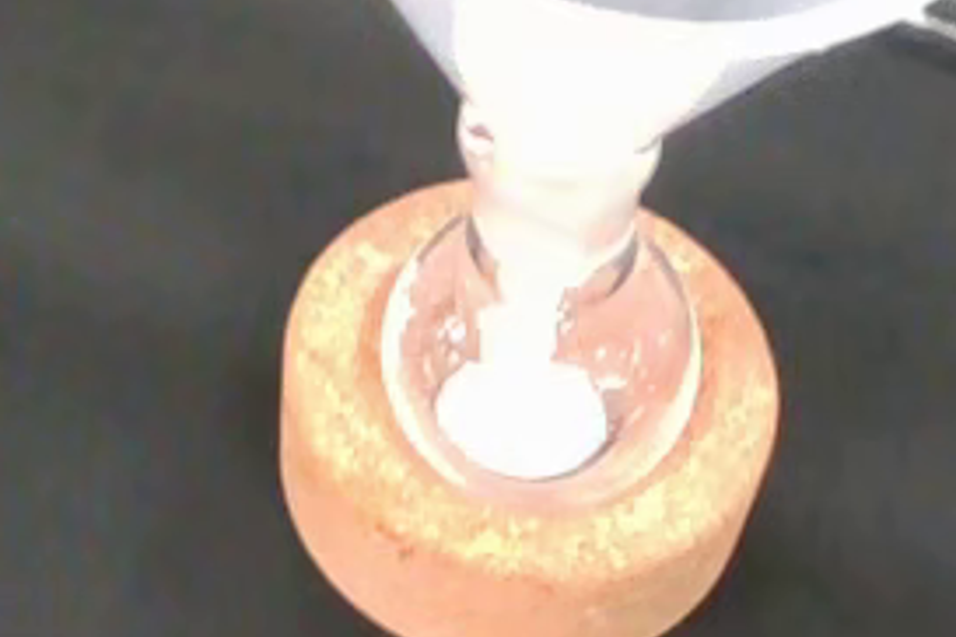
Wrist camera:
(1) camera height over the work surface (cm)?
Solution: The lens's height over the work surface is 30.5cm.
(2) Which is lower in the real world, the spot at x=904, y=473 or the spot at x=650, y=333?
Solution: Of the spot at x=904, y=473 and the spot at x=650, y=333, the spot at x=904, y=473 is lower.
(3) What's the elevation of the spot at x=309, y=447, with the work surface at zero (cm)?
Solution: Measured up from the work surface, the spot at x=309, y=447 is at 2.6cm.
